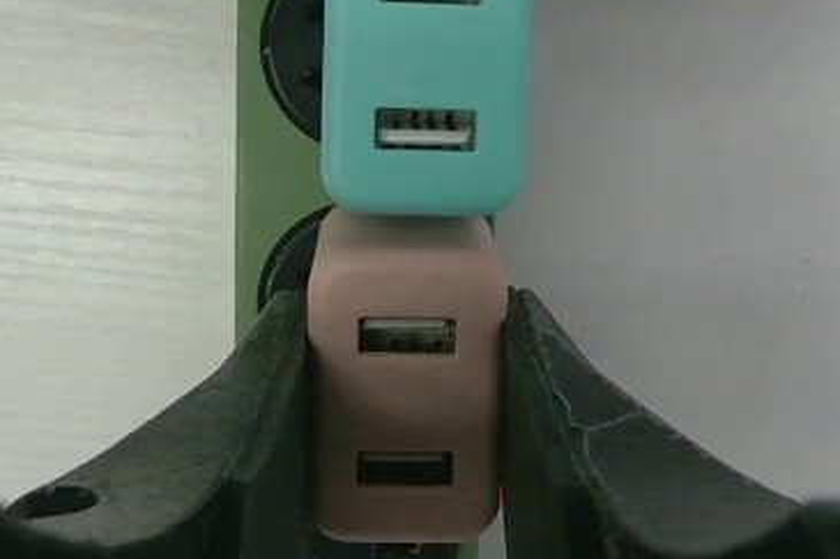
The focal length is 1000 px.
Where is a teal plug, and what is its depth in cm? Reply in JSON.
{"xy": [426, 31], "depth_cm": 11.8}
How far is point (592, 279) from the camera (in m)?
0.209
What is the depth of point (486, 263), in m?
0.125
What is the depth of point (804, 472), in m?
0.220
